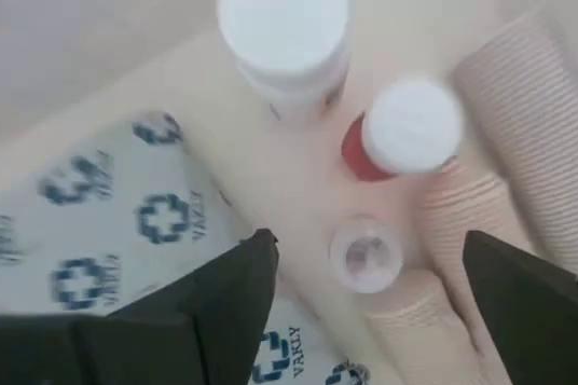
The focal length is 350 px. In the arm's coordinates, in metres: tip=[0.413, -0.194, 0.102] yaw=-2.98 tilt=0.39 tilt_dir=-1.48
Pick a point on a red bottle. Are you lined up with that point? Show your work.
Red bottle: pixel (408, 128)
Where the gripper would land: (351, 230)
Offset right in the picture ~ 0.013 m
Offset up in the picture ~ 0.040 m
Picture right, in the arm's axes = (cos(yaw), sin(yaw)) = (cos(-2.98), sin(-2.98)) = (-0.987, -0.161)
Picture up, in the arm's axes = (-sin(yaw), cos(yaw)) = (0.161, -0.987)
Move = offset right * picture right + offset up * picture up = 0.013 * (-0.987, -0.161) + 0.040 * (0.161, -0.987) = (-0.006, -0.042) m
New position = tip + move = (0.413, -0.194) + (-0.006, -0.042) = (0.407, -0.236) m
Length of the move = sqrt((-0.006)**2 + (-0.042)**2) = 0.042 m
Lined up (within 0.02 m)? 0.042 >= 0.02, so no
